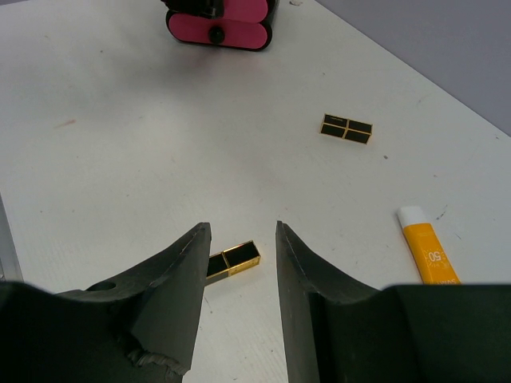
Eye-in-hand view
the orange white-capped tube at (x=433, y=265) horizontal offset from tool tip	right: 21 centimetres
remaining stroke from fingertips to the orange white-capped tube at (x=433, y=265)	8 centimetres
